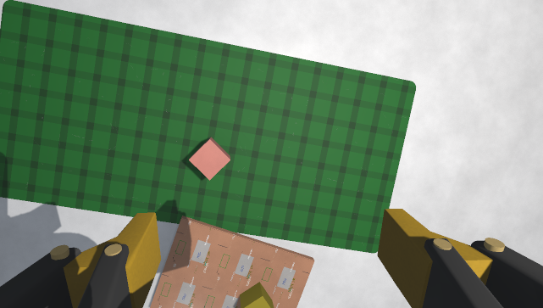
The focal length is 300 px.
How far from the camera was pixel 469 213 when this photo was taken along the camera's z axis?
20.28 inches

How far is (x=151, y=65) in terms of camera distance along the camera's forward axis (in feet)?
1.336

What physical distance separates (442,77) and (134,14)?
459 mm

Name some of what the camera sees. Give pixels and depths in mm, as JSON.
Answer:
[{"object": "cube", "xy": [210, 158], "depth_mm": 399}, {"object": "book", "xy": [226, 272], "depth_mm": 454}, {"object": "block", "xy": [257, 305], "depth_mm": 429}]

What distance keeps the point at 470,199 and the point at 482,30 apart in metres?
0.257

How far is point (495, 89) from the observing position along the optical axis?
1.619ft

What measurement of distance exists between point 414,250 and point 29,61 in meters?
0.494

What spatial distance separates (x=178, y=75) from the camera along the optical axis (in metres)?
0.415

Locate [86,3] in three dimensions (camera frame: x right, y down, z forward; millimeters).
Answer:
(-254, -205, 383)

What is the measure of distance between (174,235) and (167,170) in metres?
0.100

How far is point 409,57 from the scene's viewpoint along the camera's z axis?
0.466 metres

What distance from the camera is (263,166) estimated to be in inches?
17.78

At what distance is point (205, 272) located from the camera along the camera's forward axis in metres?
0.449

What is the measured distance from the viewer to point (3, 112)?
0.384 m

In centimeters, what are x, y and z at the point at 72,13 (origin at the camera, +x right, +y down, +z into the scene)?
(-27.2, -19.0, 38.2)
